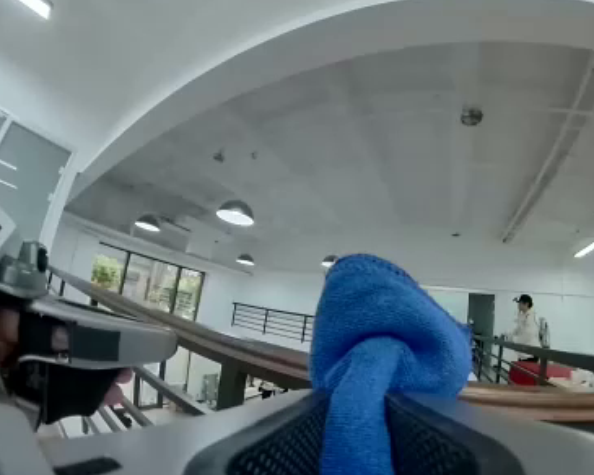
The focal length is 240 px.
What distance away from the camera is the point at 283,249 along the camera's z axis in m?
8.095

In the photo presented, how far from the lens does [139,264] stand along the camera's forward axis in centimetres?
667.0

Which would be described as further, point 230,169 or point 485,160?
point 230,169

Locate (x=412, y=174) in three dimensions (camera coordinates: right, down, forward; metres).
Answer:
(1.965, -1.145, 3.927)

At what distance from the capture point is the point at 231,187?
555.0 centimetres

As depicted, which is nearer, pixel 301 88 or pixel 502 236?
pixel 301 88

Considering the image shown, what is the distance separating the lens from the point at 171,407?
6.416 m

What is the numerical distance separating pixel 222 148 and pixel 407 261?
5.120m

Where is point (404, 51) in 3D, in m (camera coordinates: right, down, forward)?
(0.979, -1.949, 2.061)

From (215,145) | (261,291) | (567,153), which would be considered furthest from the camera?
(261,291)

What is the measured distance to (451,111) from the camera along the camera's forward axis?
249.1cm

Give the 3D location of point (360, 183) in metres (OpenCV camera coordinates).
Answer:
(1.202, -1.083, 4.638)

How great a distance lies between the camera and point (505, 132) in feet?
7.757

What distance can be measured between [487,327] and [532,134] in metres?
6.174

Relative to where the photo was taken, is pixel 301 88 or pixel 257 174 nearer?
pixel 301 88

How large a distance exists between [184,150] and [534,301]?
27.152 feet

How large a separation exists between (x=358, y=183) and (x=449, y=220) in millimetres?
2480

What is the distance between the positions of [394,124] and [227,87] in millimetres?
2526

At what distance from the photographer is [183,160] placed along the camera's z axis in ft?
15.229

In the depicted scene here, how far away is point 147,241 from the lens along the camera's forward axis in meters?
6.140

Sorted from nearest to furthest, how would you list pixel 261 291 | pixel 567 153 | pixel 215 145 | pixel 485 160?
pixel 567 153 → pixel 485 160 → pixel 215 145 → pixel 261 291

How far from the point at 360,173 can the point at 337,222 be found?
238.7 centimetres

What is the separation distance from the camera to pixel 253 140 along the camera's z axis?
4.015 metres
